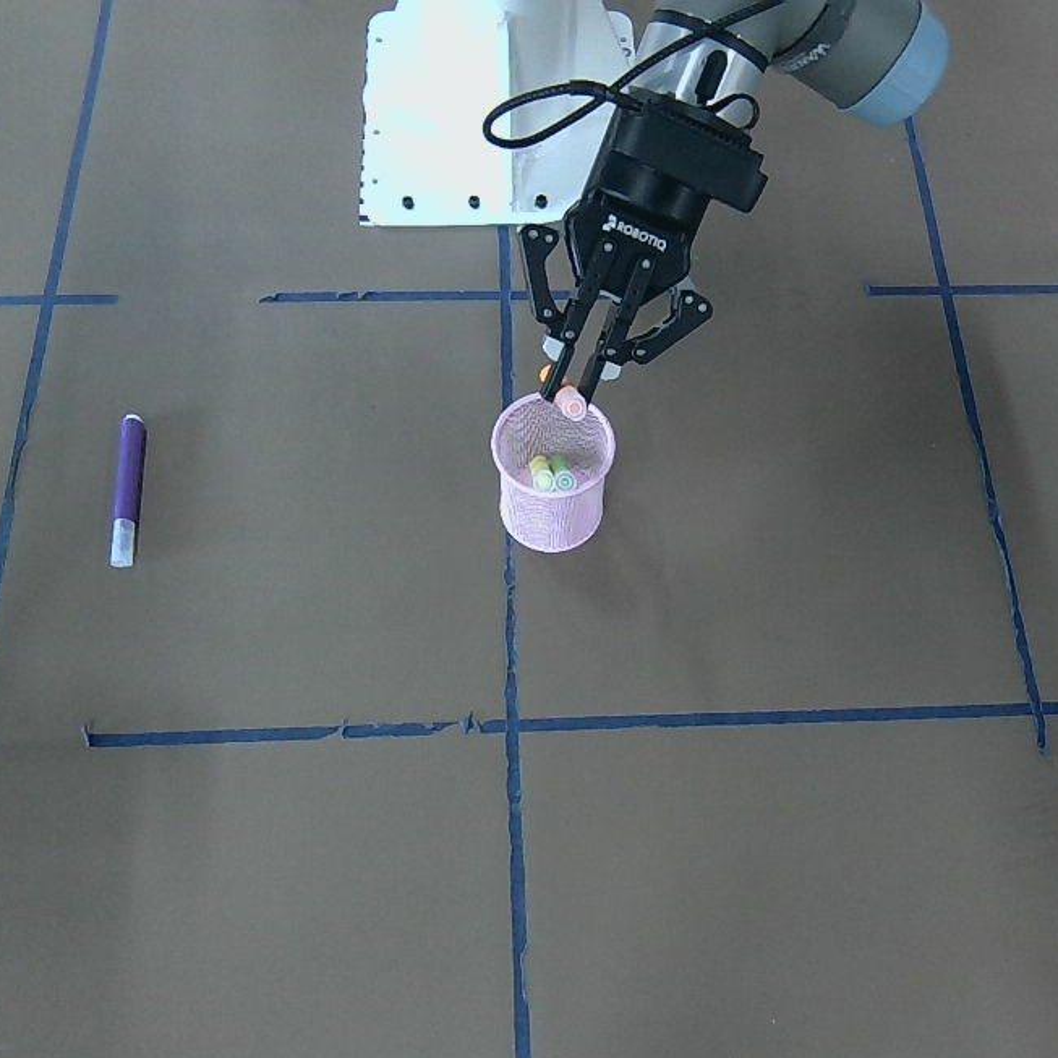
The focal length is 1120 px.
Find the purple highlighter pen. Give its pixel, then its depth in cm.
(132, 449), 90.8 cm
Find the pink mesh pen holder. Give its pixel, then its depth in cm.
(553, 483), 80.5 cm
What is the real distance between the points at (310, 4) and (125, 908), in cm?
88.8
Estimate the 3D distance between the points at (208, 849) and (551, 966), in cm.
25.5
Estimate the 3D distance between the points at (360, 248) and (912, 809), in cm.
67.5
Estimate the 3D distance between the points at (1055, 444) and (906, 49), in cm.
39.9
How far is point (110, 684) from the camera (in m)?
0.834
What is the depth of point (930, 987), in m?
0.770
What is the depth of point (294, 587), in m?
0.874
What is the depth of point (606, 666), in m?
0.855
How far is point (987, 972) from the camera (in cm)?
77.5
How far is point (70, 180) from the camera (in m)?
1.021
